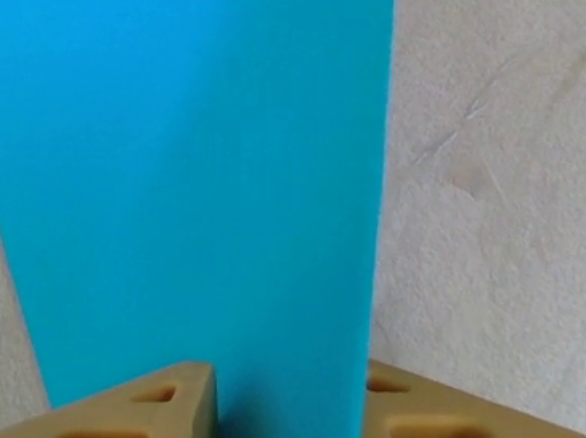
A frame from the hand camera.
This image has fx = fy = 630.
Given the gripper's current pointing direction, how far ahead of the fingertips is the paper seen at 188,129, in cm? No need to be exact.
4 cm
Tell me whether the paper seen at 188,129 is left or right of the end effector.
Left
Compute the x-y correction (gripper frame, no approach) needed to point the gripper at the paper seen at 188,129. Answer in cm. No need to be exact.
Left by 1 cm; up by 2 cm
